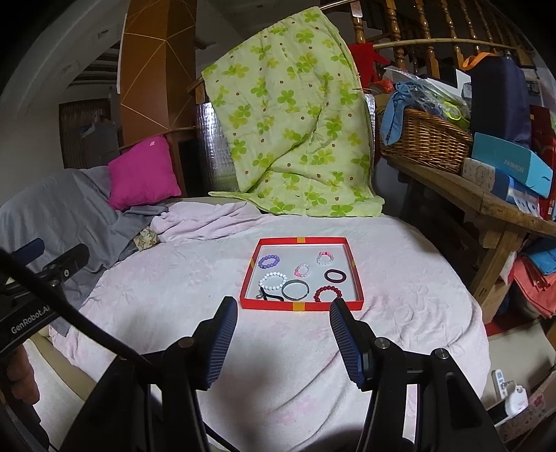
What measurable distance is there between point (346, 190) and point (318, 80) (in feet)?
1.980

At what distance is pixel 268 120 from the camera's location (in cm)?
94.7

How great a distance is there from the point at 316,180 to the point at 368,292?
0.668 meters

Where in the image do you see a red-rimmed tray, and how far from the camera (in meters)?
(301, 306), 0.426 meters

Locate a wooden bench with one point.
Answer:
(487, 205)

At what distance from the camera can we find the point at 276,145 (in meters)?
0.981

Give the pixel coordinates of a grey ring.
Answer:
(295,290)

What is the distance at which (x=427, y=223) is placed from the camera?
0.976 metres

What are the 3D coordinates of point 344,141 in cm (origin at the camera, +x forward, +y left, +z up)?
(97.8, -32.5, 53.6)

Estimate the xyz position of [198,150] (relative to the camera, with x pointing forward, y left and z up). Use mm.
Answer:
(1161, 519, 590)

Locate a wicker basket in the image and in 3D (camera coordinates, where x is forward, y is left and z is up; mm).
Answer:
(426, 139), at (585, -535, 391)

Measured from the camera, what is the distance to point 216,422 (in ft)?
0.783

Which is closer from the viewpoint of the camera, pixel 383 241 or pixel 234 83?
pixel 383 241

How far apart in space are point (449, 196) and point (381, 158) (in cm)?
66.0

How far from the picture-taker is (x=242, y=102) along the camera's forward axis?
0.937 metres

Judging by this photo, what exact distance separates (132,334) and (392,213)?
137.2 cm

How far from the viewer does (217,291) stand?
1.678 ft

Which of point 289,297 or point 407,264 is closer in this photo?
point 289,297

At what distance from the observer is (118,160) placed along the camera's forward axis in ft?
2.772

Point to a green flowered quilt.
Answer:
[295, 122]

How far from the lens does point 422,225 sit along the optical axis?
3.347ft

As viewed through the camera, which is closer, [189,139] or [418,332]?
[418,332]
